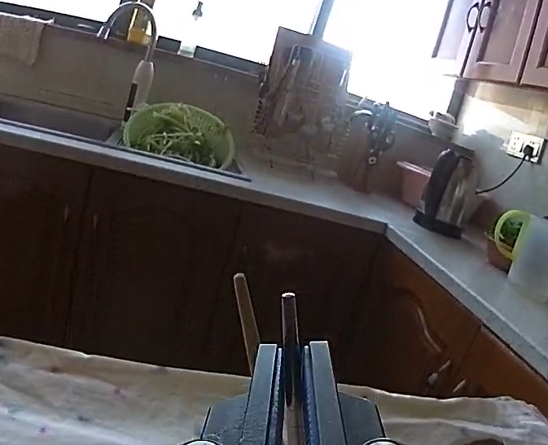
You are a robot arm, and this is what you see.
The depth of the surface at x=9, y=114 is 129.5 centimeters.
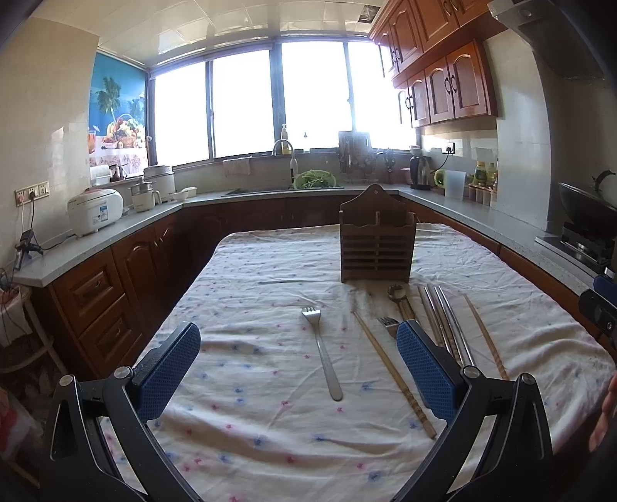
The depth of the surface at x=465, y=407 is 4.4 centimeters.
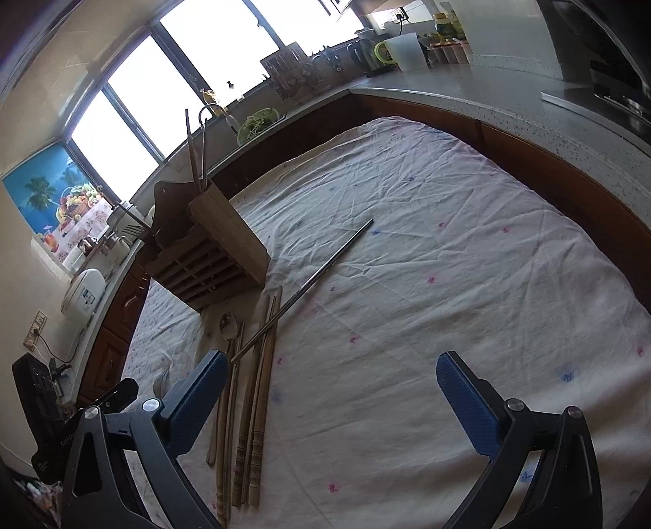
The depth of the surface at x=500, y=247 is 17.9 centimeters.
